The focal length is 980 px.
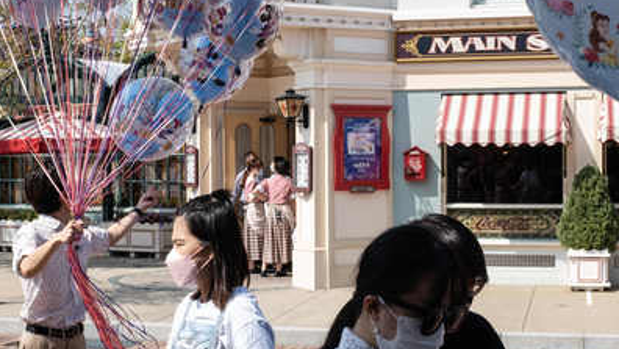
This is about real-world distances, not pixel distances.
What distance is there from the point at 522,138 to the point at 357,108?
254 cm

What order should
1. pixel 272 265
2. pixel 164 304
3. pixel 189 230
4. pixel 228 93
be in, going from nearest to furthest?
pixel 189 230 < pixel 228 93 < pixel 164 304 < pixel 272 265

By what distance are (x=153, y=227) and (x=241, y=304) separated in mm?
15023

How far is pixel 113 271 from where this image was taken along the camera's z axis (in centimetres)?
1671

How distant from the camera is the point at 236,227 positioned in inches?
145

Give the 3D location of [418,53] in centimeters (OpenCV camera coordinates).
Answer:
(168, -186, 1509)

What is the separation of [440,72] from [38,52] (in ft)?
32.1

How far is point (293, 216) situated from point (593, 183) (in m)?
4.68

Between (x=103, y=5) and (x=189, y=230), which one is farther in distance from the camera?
(x=103, y=5)

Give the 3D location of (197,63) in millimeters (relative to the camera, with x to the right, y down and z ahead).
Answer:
(-794, -788, 6942)

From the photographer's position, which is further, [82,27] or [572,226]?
[572,226]

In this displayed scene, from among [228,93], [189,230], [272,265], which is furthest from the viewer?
[272,265]

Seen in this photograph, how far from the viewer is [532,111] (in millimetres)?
14441

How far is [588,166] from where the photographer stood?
561 inches

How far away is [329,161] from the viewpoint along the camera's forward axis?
1484cm

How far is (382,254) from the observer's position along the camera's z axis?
7.60ft

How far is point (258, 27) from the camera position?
716 cm

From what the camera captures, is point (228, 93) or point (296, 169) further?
point (296, 169)

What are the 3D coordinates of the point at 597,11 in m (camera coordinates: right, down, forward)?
(1.02, -0.57, 3.46)

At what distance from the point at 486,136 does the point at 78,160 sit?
32.4 feet

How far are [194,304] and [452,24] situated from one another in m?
11.8

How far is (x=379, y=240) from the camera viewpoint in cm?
239

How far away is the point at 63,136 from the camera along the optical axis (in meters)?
5.35
